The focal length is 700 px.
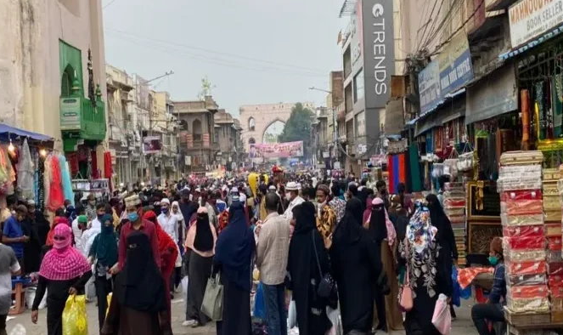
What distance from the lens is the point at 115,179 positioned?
104 ft

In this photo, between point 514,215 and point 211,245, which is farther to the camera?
point 211,245

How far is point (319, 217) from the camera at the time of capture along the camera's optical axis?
837 centimetres

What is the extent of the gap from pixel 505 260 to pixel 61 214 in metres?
7.53

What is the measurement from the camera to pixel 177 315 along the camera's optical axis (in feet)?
33.0

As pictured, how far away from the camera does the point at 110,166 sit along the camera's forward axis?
26566 millimetres

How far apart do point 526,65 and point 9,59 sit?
47.9 ft

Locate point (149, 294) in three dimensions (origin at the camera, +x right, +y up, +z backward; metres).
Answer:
(-1.17, -1.13, -6.26)

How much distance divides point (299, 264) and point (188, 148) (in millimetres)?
63328

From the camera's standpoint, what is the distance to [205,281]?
9.09 m

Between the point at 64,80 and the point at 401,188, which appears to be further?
the point at 64,80

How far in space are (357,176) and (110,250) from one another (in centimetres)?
4406

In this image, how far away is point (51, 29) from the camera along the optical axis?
67.6 feet

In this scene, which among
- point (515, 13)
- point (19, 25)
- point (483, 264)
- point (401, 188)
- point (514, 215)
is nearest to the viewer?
point (514, 215)

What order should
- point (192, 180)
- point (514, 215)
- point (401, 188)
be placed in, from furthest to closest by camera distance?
point (192, 180), point (401, 188), point (514, 215)

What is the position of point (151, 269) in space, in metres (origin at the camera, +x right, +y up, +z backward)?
(-1.16, -0.91, -6.27)

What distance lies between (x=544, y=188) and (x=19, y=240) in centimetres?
855

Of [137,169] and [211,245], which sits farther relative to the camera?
[137,169]

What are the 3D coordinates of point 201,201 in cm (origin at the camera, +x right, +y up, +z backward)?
(-156, -67, -1370)

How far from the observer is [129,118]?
41.9 meters

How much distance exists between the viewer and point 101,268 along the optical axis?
8127mm

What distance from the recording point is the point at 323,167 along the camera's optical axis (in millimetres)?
64560

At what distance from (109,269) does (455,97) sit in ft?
24.7
